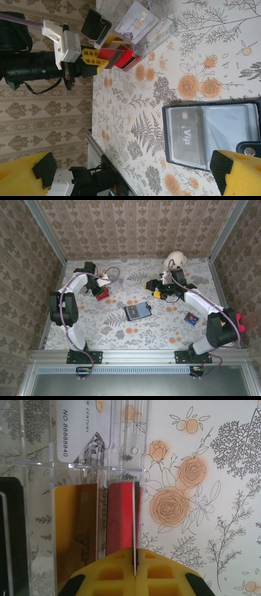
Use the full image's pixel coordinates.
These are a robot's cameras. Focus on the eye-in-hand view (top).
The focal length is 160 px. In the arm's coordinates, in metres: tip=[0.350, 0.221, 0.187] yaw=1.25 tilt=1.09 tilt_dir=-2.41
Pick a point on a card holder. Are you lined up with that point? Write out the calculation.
Card holder: pixel (212, 134)
Where the gripper would land if lowered straight down: (258, 128)
Gap right in the picture ≈ -0.055 m
Gap up in the picture ≈ -0.016 m
Picture right, in the arm's axes = (cos(yaw), sin(yaw)) = (cos(1.25), sin(1.25)) = (0.315, 0.949)
Picture up, in the arm's axes = (-sin(yaw), cos(yaw)) = (-0.949, 0.315)
Move = gap right × picture right + gap up × picture up = -0.055 × (0.315, 0.949) + (-0.016) × (-0.949, 0.315) = (-0.002, -0.057) m
New position = tip + move = (0.350, 0.221) + (-0.002, -0.057) = (0.348, 0.164) m
Distance to move = √((-0.002)² + (-0.057)²) = 0.057 m
Lined up (within 0.02 m)? 0.057 ≥ 0.02, so no
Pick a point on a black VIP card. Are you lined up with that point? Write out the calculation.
Black VIP card: pixel (185, 136)
Where the gripper would land if lowered straight down: (258, 128)
Gap right in the picture ≈ -0.102 m
Gap up in the picture ≈ -0.027 m
Picture right, in the arm's axes = (cos(yaw), sin(yaw)) = (cos(1.25), sin(1.25)) = (0.315, 0.949)
Picture up, in the arm's axes = (-sin(yaw), cos(yaw)) = (-0.949, 0.315)
Move = gap right × picture right + gap up × picture up = -0.102 × (0.315, 0.949) + (-0.027) × (-0.949, 0.315) = (-0.007, -0.105) m
New position = tip + move = (0.350, 0.221) + (-0.007, -0.105) = (0.343, 0.116) m
Distance to move = √((-0.007)² + (-0.105)²) = 0.105 m
Lined up (within 0.02 m)? 0.105 ≥ 0.02, so no
